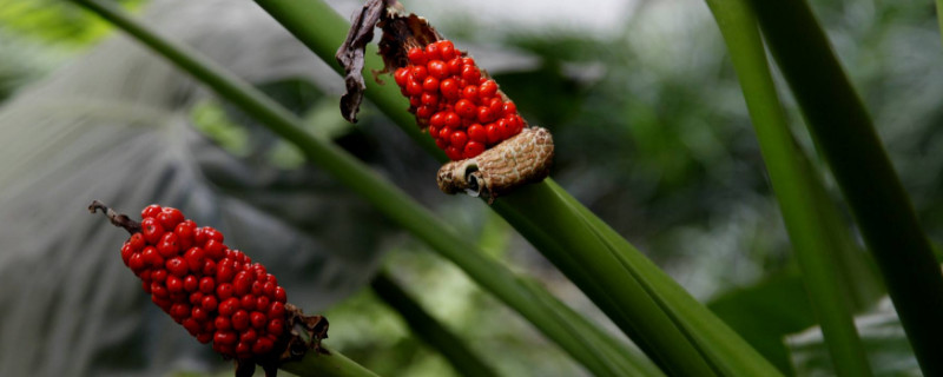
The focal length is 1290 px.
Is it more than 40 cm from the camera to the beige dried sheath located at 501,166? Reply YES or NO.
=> YES
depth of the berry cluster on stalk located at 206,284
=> 56.7 cm
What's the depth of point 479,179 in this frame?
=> 53.7 cm
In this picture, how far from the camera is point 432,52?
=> 55.8 cm
